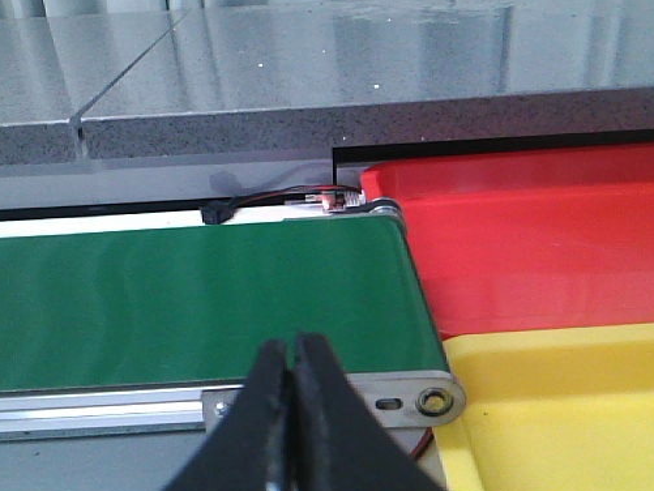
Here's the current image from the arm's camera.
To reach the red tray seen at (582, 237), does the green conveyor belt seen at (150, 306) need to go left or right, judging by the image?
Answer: right
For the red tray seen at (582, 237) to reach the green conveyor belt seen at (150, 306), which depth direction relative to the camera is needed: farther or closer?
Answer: closer
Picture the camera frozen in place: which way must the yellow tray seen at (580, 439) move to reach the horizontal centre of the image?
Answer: left
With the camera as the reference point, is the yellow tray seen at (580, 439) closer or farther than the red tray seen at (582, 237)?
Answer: closer
